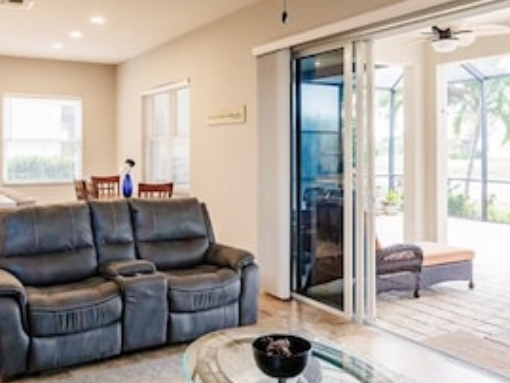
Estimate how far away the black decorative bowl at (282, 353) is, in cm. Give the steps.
Edge pixels: (251, 347), (311, 347)
Real span: about 22.8 cm
Span in the image = 311 - 251 = 60 px
Focal length: about 560 px
Distance from the camera = focal length * real span / span in the image = 560 * 22.8 / 60 = 212.8 cm
